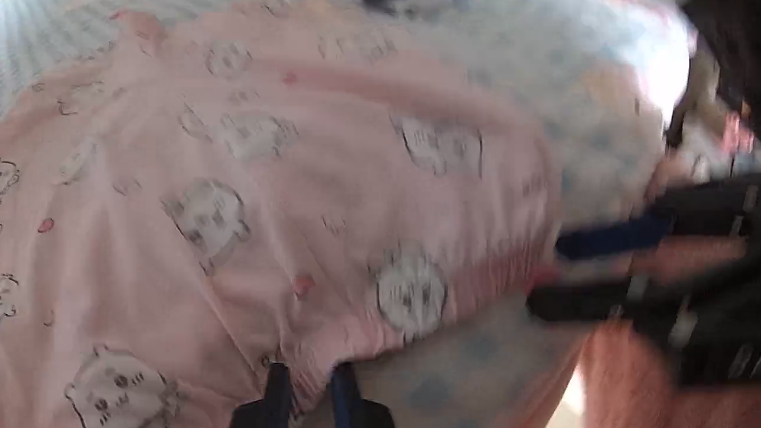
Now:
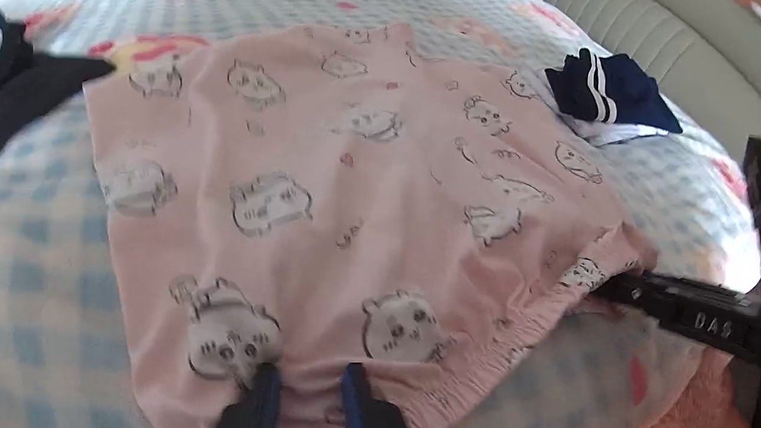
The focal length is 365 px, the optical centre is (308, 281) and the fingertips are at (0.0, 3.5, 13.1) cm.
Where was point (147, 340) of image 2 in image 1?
out of view
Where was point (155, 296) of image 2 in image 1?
out of view
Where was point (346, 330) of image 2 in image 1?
[64, 420]
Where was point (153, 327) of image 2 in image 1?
out of view
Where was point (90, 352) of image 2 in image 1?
out of view
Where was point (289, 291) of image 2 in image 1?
[11, 398]
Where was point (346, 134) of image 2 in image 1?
[50, 192]
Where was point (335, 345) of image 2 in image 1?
out of view
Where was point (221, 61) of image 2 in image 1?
out of view
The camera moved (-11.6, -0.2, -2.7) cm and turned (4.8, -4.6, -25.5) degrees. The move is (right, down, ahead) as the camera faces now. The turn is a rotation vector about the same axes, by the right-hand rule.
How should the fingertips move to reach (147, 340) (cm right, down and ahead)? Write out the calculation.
In image 1: out of view, so can't triangulate
Depth ~ 11.6 cm
Right of the camera ~ -5.5 cm
Down from the camera ~ 2.1 cm
From the fingertips = (right, down, depth) - fingertips = (-5.5, 2.1, 11.6) - (0.0, 3.5, 13.1) = (-5.5, -1.4, -1.5) cm
Between the fingers? no
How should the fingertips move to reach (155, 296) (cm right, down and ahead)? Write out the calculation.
In image 1: out of view, so can't triangulate
Depth ~ 12.5 cm
Right of the camera ~ -5.6 cm
Down from the camera ~ 0.6 cm
From the fingertips = (right, down, depth) - fingertips = (-5.6, 0.6, 12.5) - (0.0, 3.5, 13.1) = (-5.6, -2.9, -0.6) cm
Between the fingers? no
